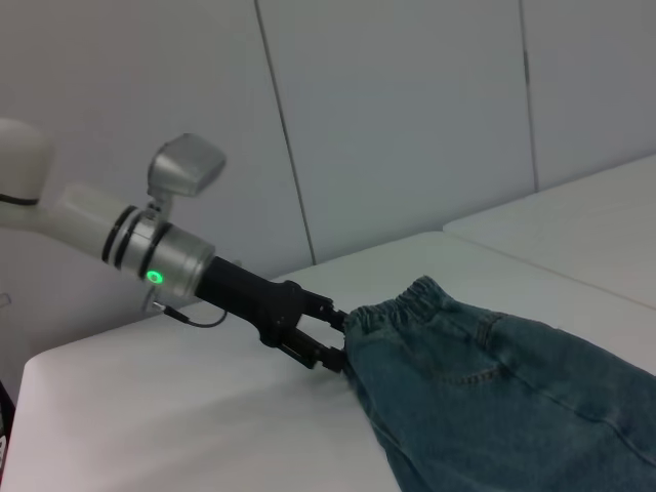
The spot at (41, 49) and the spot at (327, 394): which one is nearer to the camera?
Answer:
spot at (327, 394)
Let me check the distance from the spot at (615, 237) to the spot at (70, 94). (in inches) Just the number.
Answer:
25.5
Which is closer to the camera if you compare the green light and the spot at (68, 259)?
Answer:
green light
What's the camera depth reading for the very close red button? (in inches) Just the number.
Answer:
not in frame
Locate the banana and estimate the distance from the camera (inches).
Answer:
banana not visible
